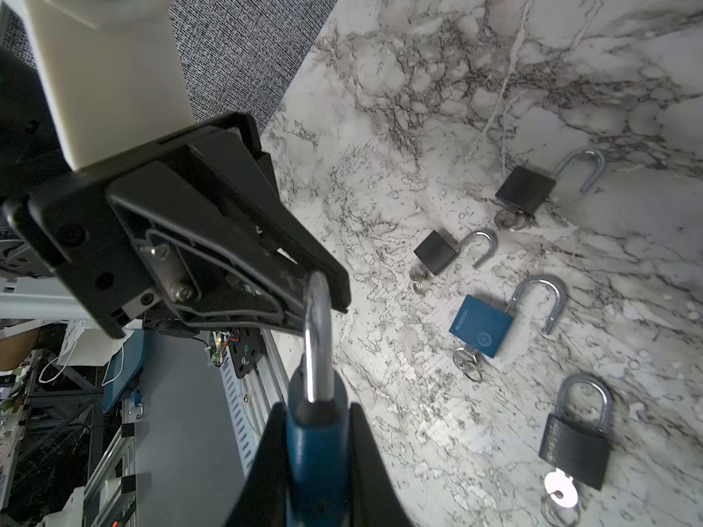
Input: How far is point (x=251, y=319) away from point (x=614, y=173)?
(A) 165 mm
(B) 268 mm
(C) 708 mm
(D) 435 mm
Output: (B)
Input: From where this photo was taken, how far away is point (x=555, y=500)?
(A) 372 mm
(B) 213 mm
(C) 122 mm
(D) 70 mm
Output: (B)
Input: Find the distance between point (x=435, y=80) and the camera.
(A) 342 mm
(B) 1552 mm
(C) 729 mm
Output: (A)
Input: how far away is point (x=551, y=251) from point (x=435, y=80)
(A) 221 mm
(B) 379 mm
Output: (A)
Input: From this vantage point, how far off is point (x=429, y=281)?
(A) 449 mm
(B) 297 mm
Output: (B)
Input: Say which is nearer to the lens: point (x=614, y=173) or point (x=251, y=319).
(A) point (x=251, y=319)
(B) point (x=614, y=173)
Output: (A)
